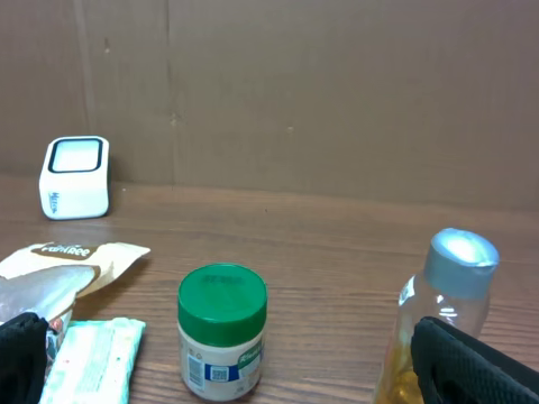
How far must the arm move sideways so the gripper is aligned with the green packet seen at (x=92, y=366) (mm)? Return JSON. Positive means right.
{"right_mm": -110}
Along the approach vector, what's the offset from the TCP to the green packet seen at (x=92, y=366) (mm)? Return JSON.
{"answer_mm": 123}
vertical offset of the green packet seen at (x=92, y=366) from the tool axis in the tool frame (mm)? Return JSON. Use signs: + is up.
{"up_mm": -155}
